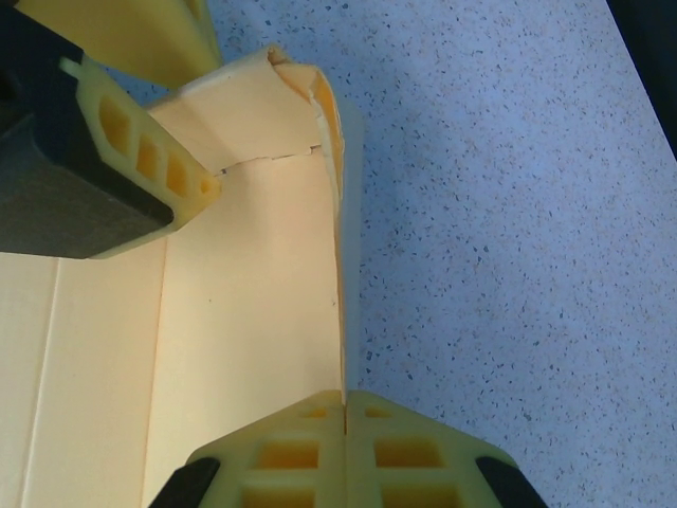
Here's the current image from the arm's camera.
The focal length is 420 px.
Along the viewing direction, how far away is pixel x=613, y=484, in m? Approx. 0.284 metres.
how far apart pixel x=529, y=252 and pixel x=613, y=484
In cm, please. Approx. 17.1 centimetres.
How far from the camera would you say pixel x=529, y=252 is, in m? Approx. 0.280 metres.
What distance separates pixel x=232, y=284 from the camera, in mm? Approx. 151 millimetres.
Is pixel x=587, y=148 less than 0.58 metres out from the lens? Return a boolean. True
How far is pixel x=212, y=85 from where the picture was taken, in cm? Approx. 11.5 centimetres.
